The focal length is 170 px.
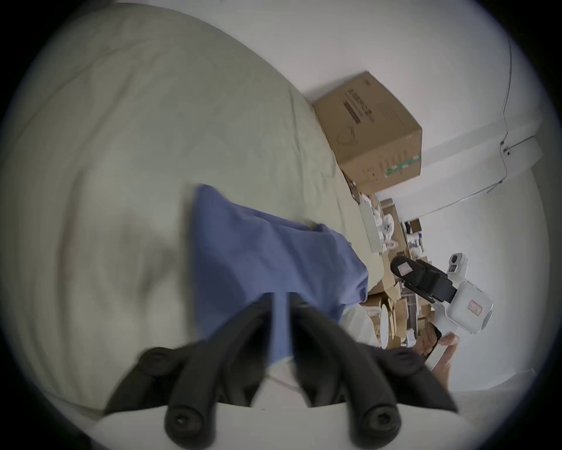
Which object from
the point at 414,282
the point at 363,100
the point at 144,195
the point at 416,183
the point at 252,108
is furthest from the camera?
the point at 416,183

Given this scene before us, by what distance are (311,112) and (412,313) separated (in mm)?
2959

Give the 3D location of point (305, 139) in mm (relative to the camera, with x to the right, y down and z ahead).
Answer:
(80, -286, 505)

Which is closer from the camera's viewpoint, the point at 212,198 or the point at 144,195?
the point at 144,195

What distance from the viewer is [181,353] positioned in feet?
0.162

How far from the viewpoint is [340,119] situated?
0.819m

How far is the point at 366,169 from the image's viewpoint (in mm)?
831

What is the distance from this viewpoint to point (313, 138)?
59.7cm

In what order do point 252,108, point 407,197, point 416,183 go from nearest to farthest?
point 252,108, point 416,183, point 407,197

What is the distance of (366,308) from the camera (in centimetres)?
89.4

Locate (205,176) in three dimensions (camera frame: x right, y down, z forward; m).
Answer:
(-0.090, -0.058, 0.178)

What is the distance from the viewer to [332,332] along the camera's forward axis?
0.209 feet

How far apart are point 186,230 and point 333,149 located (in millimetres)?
892

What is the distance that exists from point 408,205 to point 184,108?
3154 millimetres

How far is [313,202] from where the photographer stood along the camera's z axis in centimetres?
38.1

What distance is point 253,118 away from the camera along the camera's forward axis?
0.989 ft

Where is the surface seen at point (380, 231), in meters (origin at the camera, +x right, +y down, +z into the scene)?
(0.542, 0.031, 0.809)

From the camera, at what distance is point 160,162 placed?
136 mm

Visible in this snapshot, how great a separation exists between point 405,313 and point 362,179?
1.221 meters

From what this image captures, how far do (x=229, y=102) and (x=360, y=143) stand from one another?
72.1 centimetres

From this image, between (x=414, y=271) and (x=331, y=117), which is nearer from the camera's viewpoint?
(x=414, y=271)

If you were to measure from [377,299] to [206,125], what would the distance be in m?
1.413

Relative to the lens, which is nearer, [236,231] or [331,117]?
[236,231]
